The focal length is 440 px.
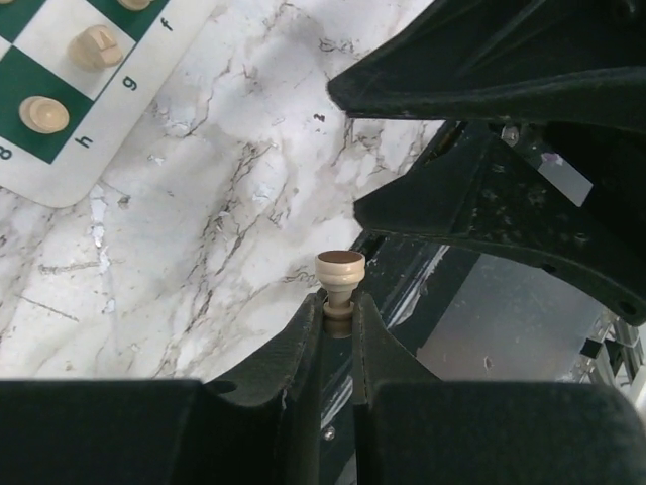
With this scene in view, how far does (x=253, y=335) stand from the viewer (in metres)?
0.315

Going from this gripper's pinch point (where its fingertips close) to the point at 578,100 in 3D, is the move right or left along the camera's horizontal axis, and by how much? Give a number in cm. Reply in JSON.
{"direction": "right", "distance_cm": 5.6}

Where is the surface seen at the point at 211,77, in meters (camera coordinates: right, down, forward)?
(-0.063, -0.095, 0.258)

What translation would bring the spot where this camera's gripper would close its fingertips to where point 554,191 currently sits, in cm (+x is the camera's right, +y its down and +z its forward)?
(8.8, -4.1, 2.1)

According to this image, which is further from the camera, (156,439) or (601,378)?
(601,378)

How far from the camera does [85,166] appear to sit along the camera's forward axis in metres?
0.231

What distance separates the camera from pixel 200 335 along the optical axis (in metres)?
0.290

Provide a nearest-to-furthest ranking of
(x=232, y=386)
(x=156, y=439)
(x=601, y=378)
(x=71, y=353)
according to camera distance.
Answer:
(x=156, y=439), (x=232, y=386), (x=71, y=353), (x=601, y=378)

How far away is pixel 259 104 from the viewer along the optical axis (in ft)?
0.914

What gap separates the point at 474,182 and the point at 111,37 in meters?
0.165

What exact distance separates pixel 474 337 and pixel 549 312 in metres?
0.177

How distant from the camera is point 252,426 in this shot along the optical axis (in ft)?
0.159

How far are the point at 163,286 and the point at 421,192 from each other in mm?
169

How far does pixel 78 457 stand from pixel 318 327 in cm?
8.2

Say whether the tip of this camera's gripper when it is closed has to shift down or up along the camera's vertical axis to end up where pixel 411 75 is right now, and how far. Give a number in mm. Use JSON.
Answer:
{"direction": "up", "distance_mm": 68}

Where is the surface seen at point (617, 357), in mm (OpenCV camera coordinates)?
(559, 217, 775)

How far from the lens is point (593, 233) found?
0.159 m

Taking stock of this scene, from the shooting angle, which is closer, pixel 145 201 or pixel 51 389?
pixel 51 389

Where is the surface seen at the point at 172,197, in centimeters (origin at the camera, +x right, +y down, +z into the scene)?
(-8.6, -2.6, 26.0)

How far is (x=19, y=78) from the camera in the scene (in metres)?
0.209

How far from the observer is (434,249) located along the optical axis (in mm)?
410

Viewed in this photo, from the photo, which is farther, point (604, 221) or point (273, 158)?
point (273, 158)

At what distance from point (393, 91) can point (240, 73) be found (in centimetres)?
17.2

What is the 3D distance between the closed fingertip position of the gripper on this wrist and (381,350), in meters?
0.057

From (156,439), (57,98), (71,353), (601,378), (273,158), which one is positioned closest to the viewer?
(156,439)

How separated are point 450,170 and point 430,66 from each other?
69 mm

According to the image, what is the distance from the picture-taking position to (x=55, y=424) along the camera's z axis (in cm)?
3.4
